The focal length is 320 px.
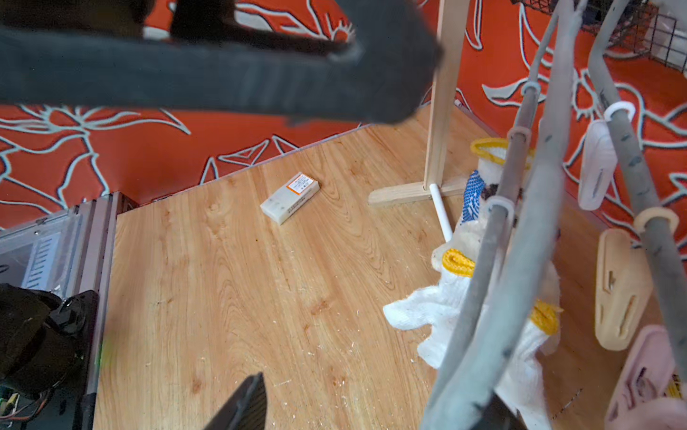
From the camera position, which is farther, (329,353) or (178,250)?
(178,250)

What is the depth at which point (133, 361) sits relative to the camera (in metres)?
0.432

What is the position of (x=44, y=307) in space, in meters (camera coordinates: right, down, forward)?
(-0.334, 0.097, 0.381)

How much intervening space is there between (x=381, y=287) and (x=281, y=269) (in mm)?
154

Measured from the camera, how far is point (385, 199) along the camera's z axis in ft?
1.779

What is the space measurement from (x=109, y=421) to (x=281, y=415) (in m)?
0.202

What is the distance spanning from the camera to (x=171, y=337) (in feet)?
1.463

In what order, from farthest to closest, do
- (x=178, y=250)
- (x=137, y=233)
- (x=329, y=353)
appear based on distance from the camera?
(x=137, y=233), (x=178, y=250), (x=329, y=353)

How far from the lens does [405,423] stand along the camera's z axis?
1.135 feet

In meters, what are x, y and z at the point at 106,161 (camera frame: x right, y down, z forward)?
(-0.432, -0.093, 0.610)

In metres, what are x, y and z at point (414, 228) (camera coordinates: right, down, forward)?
(0.115, 0.019, 0.506)

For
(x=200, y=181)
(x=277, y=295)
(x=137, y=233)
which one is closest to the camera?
(x=277, y=295)

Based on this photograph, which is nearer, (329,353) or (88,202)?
(329,353)

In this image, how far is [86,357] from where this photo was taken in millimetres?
441

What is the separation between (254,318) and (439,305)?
10.48 inches

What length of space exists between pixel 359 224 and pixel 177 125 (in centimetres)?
38.9

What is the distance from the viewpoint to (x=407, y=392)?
364mm

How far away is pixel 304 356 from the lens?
0.406 metres

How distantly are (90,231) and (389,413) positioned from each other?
1.895 feet

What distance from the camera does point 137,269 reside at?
20.65 inches

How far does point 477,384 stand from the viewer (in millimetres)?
70

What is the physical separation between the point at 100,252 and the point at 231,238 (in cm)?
22.0

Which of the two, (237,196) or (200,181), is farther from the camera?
(200,181)
